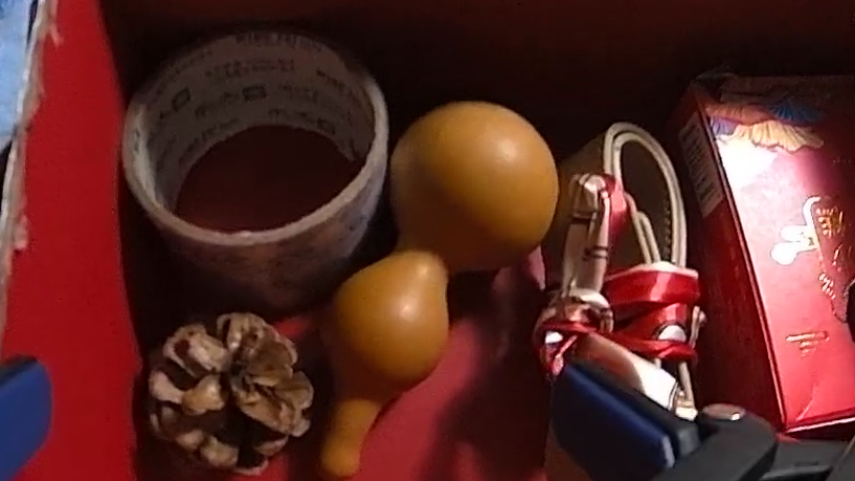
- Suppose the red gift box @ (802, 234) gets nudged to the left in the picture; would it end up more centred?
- yes
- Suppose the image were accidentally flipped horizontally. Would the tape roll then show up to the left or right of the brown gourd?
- right
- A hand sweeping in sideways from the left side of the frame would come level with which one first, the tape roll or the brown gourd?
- the tape roll
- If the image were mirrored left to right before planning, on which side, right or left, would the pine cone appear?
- right
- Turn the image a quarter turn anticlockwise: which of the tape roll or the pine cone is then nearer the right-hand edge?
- the pine cone
